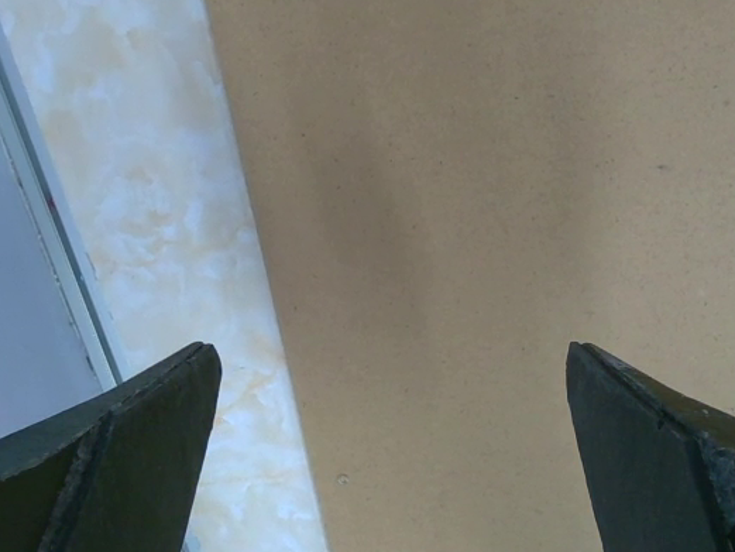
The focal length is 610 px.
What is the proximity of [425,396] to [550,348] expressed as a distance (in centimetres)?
5.4

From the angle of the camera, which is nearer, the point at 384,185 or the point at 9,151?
the point at 384,185

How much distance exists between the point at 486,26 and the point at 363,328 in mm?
121

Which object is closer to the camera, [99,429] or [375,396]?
[99,429]

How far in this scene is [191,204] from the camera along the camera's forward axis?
25.0cm

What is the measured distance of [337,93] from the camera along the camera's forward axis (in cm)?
22.5

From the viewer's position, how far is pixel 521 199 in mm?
220

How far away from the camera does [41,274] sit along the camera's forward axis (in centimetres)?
32.6

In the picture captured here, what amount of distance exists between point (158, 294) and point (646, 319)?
0.650 ft

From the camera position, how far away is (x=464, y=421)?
248 millimetres

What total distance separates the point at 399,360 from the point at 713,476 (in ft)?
0.56

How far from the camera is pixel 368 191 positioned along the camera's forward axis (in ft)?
0.76

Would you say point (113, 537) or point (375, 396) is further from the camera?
point (375, 396)

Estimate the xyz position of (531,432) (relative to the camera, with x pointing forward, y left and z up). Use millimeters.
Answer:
(243, -66, -63)

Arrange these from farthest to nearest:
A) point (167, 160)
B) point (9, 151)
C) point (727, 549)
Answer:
point (9, 151)
point (167, 160)
point (727, 549)

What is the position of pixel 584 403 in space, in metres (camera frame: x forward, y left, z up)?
(0.131, -0.048, -0.028)

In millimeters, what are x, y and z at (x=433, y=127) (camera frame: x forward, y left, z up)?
(220, -24, 54)

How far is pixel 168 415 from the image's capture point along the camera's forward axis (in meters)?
0.12

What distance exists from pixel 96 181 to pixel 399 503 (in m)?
0.19

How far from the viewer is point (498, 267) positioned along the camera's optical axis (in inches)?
9.00

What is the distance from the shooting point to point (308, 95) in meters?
0.23

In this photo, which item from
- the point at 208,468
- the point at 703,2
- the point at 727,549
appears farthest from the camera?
the point at 208,468

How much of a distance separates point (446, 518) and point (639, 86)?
0.19 meters
